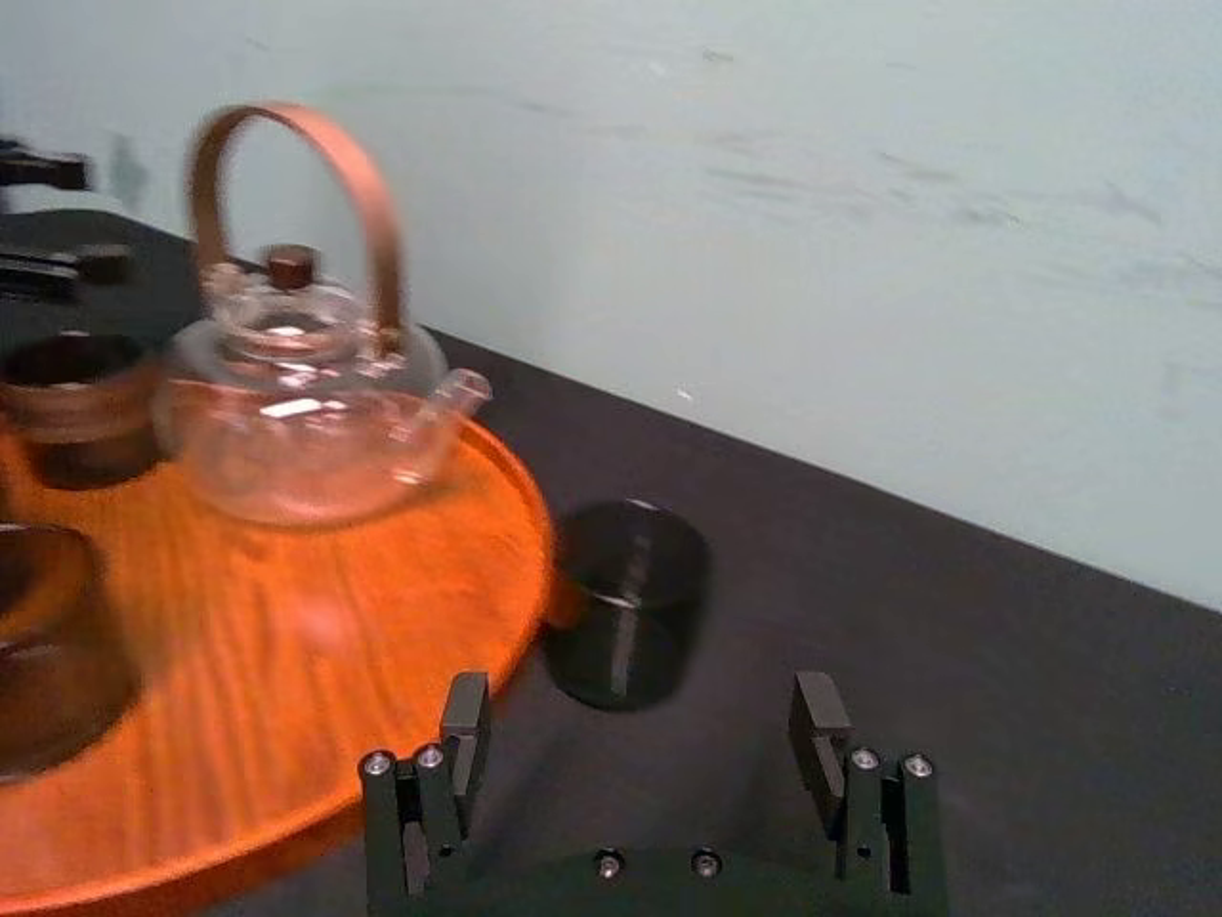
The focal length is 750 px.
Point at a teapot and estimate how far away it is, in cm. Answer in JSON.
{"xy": [298, 419], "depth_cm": 33.7}
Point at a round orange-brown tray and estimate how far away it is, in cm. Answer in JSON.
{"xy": [294, 650], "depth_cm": 30.2}
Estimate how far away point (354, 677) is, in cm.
29.3
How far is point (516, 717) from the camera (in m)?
0.290
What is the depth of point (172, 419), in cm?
34.4
